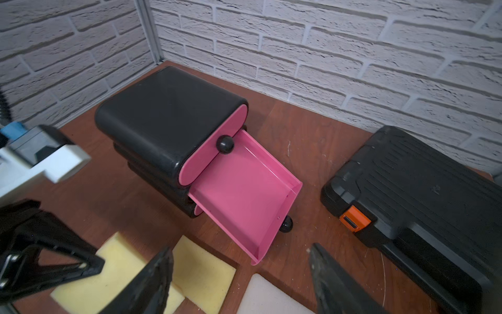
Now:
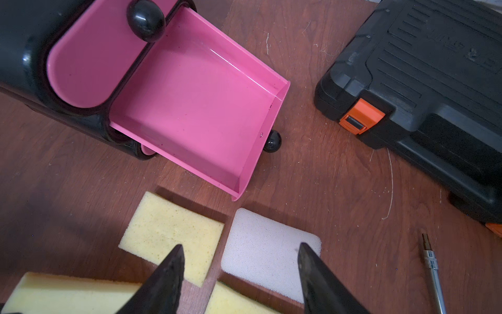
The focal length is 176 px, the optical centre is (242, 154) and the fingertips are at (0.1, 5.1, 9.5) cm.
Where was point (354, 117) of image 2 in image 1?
[349, 217]
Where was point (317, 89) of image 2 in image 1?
[322, 190]
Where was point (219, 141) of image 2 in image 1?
[248, 217]
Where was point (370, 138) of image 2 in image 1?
[363, 237]
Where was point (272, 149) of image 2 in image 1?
[285, 230]
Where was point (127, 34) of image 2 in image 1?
[213, 149]
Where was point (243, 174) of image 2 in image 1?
[261, 245]
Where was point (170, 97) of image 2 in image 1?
[221, 180]
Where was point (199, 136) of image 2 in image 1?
[235, 210]
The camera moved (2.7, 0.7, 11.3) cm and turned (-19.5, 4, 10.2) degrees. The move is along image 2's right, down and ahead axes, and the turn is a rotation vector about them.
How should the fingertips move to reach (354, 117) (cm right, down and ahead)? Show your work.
Match in image 1: (349, 217)
Lens distortion: small
Without the rotation = (349, 217) rotated by (19.5, -4, -10.2) degrees = (332, 137)
Shift in x = 332 - 354 = -22 px
Pixels from centre = 332 - 242 = 90 px
Depth = (focal length * move right - pixels from centre * move ahead) / shift = (176 * 2.7 - 90 * 11.3) / (-22) = (475.2 - 1017) / (-22) = -541.8 / (-22) = 24.6 cm
Right of the camera ~ 15.8 cm
Down from the camera ~ -4.9 cm
From the fingertips = (right, down, depth) - fingertips = (15.8, -4.9, 24.6) - (0.1, 5.1, 9.5) = (15.7, -10.0, 15.1) cm
Between the fingers? no
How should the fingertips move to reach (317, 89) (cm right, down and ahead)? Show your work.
Match in image 1: (322, 190)
Lens distortion: small, but non-square pixels can throw off triangulation
Depth ~ 26.7 cm
Right of the camera ~ 11.5 cm
Down from the camera ~ -9.2 cm
From the fingertips = (right, down, depth) - fingertips = (11.5, -9.2, 26.7) - (0.1, 5.1, 9.5) = (11.4, -14.3, 17.2) cm
Between the fingers? no
